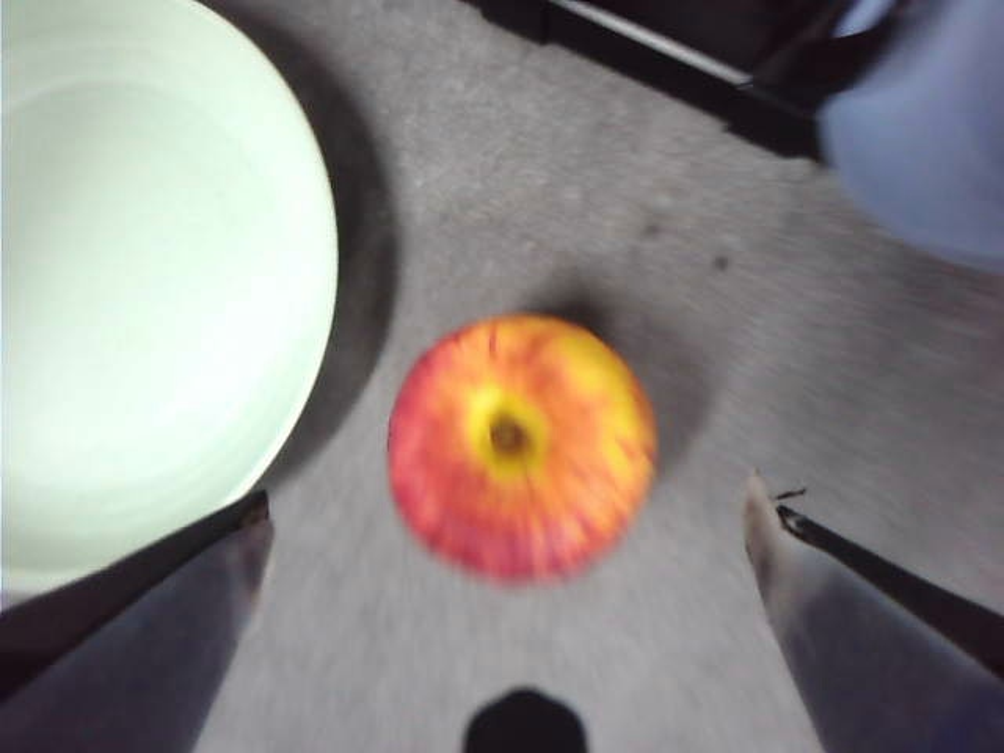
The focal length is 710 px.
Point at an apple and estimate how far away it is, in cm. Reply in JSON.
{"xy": [521, 443], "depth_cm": 17.5}
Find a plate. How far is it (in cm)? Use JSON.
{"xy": [173, 247], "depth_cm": 24.6}
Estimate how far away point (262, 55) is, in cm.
22.8
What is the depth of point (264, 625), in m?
0.241
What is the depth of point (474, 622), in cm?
23.3
